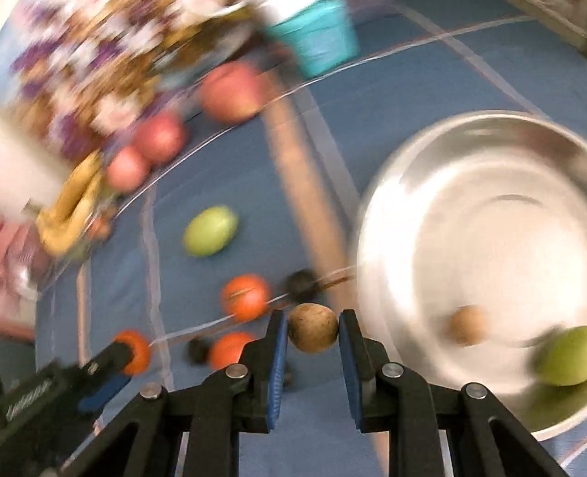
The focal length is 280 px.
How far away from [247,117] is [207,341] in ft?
0.805

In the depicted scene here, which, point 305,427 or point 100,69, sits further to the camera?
point 100,69

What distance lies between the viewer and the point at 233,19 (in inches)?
10.93

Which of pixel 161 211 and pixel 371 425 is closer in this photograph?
pixel 371 425

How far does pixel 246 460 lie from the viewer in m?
0.181

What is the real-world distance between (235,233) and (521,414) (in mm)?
276

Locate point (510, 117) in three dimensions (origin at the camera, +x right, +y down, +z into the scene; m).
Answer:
(0.165, -0.095, 0.152)

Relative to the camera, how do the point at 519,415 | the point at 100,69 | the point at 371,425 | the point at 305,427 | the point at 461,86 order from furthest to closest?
the point at 100,69, the point at 461,86, the point at 305,427, the point at 519,415, the point at 371,425

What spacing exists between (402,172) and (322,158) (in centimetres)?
8.3

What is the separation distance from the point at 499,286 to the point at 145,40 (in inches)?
18.53

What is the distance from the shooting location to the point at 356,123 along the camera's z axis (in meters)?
0.242

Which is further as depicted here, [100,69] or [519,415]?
[100,69]

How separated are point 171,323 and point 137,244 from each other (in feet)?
0.438

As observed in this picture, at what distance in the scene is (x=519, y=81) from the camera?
0.601 feet

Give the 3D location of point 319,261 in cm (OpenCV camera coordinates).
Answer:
(2.0, 1.7, 21.5)

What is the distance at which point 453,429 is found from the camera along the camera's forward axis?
0.190 ft

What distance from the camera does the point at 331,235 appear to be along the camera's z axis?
21.8 centimetres

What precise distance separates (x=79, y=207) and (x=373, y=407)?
1.524 ft

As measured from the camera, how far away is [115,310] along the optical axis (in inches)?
12.46

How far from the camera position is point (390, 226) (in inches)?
7.29

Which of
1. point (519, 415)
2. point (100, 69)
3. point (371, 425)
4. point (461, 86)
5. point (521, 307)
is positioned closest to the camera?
point (371, 425)

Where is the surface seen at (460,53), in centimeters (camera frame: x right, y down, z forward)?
(18.5, -21.4, 22.4)

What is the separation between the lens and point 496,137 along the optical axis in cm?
16.6
